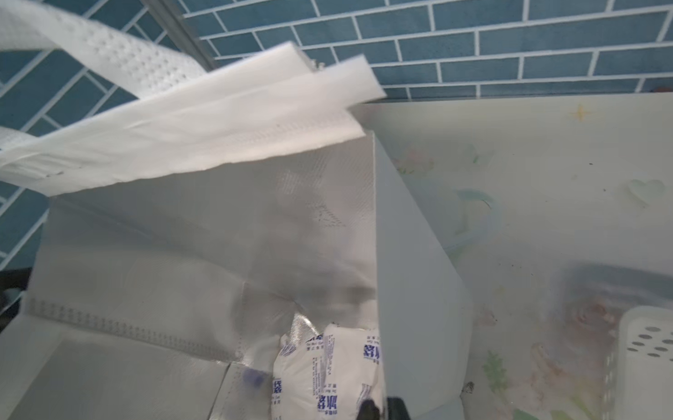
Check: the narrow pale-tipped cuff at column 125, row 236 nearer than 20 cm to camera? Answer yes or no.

This photo doesn't show any narrow pale-tipped cuff.

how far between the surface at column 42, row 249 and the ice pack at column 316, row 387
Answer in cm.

24 cm

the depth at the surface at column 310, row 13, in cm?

55 cm

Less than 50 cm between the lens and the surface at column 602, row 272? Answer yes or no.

yes

